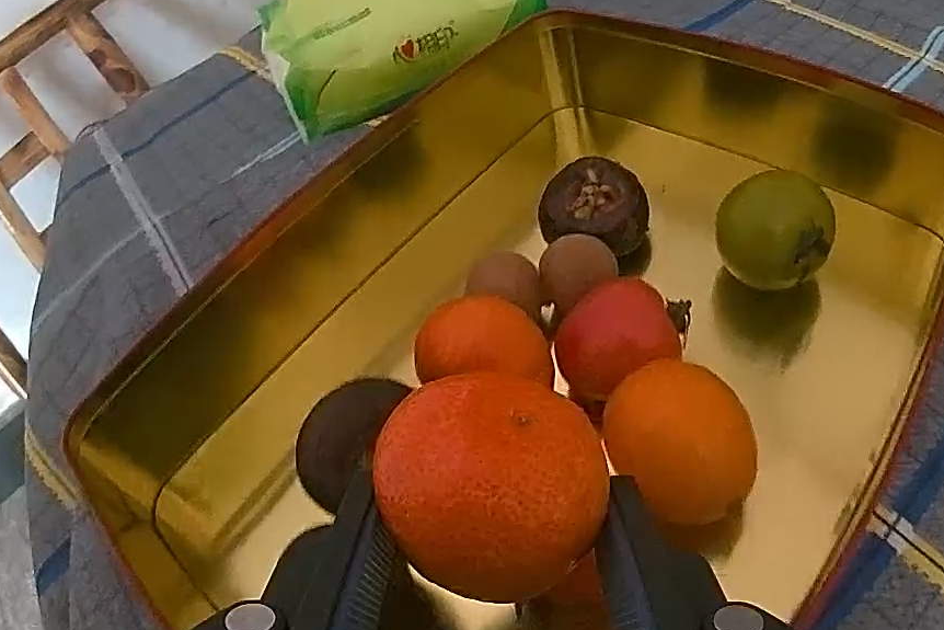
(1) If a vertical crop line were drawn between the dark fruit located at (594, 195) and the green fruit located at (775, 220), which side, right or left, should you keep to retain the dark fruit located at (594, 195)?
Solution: left
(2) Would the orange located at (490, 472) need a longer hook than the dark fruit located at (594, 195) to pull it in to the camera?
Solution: no
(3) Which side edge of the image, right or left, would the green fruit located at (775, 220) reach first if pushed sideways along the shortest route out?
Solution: right
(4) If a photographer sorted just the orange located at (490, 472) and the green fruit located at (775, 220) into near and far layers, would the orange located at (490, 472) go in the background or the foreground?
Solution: the foreground
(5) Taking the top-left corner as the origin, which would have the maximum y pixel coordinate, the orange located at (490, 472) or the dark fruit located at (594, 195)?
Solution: the orange
